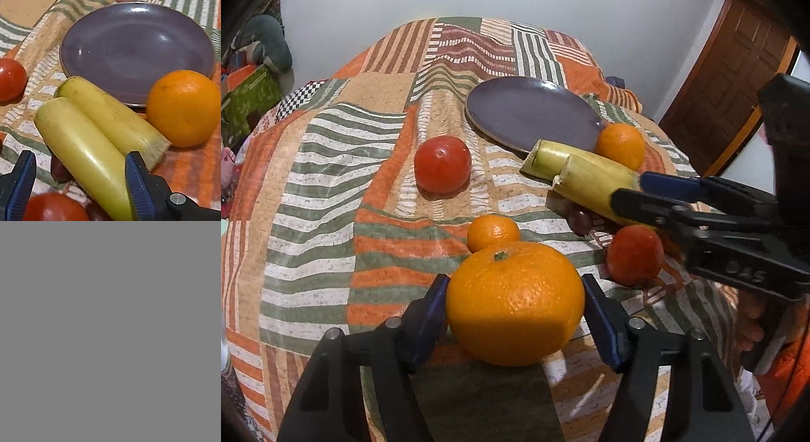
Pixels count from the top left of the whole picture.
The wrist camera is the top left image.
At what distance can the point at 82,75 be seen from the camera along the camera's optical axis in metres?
0.237

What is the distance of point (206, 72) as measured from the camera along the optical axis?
227mm

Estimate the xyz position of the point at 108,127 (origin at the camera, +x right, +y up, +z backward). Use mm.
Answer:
(-2, -12, -162)

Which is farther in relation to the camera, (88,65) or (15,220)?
(88,65)

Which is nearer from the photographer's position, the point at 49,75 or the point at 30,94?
the point at 30,94

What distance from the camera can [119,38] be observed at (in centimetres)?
27.8

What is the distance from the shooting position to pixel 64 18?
29.8 centimetres

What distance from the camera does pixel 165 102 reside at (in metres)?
0.161

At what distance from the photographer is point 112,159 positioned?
0.140 meters

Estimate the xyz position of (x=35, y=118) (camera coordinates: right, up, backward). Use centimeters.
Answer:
(-5.5, -0.6, -15.5)

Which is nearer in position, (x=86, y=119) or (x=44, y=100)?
(x=86, y=119)

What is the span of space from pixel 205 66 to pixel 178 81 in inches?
3.87

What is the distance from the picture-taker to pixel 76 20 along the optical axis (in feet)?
1.036

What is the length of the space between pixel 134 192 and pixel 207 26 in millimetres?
334

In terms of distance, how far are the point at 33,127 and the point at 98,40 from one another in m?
0.146

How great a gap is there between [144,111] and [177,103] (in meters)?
0.056

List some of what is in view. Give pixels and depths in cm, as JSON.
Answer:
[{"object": "purple plate", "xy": [138, 50], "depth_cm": 26.5}]

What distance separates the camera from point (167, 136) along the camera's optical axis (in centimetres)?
16.6
